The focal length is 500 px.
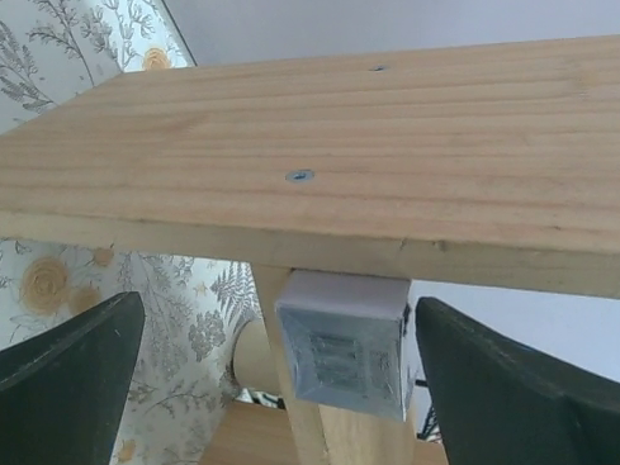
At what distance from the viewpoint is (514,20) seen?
1.316 ft

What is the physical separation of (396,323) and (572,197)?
0.201 ft

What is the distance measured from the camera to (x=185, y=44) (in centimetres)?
46.9

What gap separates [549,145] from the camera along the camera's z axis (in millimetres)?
172

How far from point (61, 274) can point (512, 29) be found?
1.281ft

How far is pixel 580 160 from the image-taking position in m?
0.16

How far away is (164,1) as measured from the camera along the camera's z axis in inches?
17.26

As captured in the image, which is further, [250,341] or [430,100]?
[250,341]

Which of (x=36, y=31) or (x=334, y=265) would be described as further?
(x=36, y=31)

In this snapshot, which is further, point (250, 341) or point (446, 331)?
point (250, 341)

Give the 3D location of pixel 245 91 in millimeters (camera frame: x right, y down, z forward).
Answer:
(-37, -79, 281)

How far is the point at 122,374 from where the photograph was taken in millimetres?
129

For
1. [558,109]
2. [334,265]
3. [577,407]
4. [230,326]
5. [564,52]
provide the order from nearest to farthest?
[577,407], [334,265], [558,109], [564,52], [230,326]

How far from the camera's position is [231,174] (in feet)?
0.62

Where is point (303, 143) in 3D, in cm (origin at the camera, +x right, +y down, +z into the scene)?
(-0.3, -3.6, 20.4)

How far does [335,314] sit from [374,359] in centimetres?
1.9

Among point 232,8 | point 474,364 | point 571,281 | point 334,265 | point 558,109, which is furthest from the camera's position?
point 232,8

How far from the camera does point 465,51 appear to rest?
0.931 feet

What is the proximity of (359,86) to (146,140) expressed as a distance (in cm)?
11.0

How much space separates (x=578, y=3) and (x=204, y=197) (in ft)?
1.14

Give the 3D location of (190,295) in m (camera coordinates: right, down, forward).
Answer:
(-0.117, 0.062, 0.482)

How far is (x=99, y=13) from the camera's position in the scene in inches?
13.81

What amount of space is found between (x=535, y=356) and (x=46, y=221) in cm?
17.3
